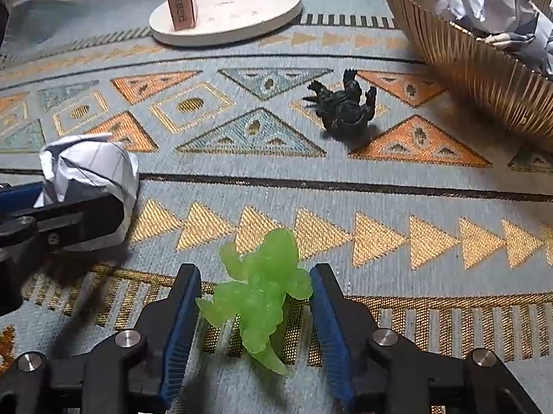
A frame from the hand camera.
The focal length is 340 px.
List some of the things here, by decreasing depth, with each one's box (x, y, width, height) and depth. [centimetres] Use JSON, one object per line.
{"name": "black toy figure", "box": [303, 70, 74, 68], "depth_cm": 18.0}
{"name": "green toy figure", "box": [197, 229, 115, 146], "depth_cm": 11.0}

